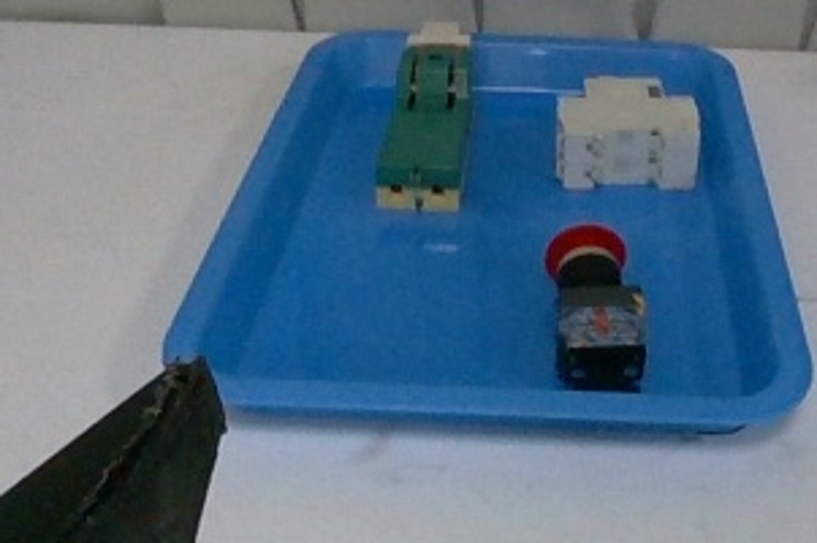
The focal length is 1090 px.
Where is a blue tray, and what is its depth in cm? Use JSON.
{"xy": [335, 305], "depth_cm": 50.8}
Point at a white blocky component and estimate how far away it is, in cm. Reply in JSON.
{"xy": [625, 131], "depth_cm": 58.8}
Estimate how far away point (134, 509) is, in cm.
8.3
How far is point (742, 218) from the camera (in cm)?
53.5
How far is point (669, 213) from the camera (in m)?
0.581
